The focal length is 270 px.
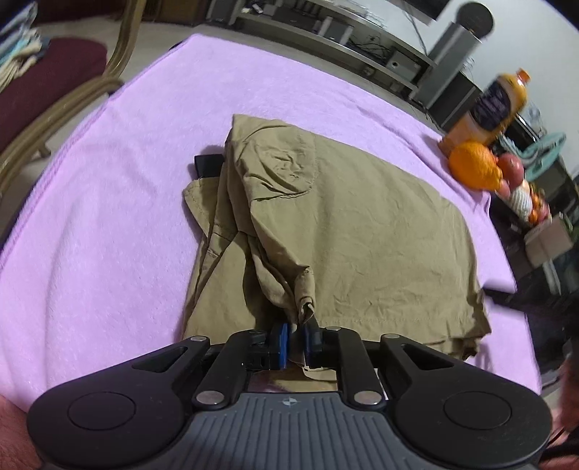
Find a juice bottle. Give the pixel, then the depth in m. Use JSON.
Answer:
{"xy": [489, 109], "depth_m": 0.375}

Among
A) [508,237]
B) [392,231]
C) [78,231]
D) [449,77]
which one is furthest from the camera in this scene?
[449,77]

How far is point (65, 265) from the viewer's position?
13.2 centimetres

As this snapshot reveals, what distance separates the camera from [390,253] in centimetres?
19.3

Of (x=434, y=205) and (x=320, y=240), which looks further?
(x=434, y=205)

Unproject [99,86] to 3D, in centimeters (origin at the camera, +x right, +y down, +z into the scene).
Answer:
(-23.9, -21.1, 22.1)

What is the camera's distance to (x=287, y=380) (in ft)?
0.459

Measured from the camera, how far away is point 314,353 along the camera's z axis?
9.8 centimetres

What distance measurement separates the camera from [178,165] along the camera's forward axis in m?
0.211

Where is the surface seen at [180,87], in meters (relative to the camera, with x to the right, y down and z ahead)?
(-0.142, -0.215, 0.275)

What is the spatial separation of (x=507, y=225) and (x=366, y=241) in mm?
581

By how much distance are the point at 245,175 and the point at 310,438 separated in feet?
0.523

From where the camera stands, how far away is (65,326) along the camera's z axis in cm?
11.6

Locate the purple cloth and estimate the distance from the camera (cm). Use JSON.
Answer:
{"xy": [109, 224], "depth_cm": 16.1}

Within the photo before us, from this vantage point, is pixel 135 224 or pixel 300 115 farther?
pixel 300 115

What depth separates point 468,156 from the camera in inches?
15.91

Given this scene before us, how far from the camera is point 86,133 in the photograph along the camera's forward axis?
0.616ft

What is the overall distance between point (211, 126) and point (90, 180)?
0.139 metres

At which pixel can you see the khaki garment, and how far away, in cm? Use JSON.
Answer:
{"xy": [337, 231], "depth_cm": 18.3}

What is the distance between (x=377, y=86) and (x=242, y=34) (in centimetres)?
118.9
